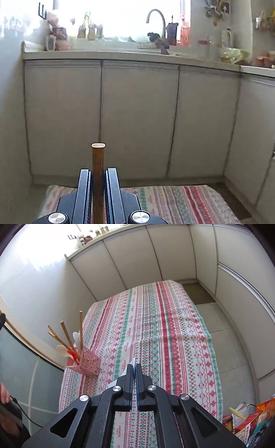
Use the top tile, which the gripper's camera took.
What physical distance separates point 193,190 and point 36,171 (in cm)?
88.8

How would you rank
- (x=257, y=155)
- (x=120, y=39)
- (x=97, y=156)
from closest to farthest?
(x=97, y=156), (x=257, y=155), (x=120, y=39)

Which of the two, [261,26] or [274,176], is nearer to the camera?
[274,176]

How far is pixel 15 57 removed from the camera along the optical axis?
870mm

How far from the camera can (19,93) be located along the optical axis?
0.954 metres

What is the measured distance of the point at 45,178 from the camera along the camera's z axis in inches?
45.29

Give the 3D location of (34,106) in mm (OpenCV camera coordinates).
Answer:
(-531, -33, 1046)

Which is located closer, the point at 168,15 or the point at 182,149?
the point at 182,149

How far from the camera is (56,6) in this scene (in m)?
1.541

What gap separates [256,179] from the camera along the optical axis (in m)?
1.006

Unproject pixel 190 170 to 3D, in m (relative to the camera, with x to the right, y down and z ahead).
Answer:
(0.336, 0.355, 1.284)

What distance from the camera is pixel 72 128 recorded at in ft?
3.621

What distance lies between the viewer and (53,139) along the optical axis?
1102mm

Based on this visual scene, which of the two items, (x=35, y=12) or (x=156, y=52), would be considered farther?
(x=156, y=52)

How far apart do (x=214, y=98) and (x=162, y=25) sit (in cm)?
64.3

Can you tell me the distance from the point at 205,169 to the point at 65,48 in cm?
128.2

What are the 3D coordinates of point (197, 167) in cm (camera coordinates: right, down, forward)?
(38.1, 33.4, 128.6)

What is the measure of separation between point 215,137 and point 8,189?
1144 millimetres

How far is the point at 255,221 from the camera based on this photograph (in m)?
0.976

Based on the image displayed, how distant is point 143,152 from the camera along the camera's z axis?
3.933ft

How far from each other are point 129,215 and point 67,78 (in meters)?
1.044

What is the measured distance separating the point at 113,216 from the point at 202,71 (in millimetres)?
1166

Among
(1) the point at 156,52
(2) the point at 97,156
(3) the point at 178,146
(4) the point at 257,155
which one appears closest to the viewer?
(2) the point at 97,156
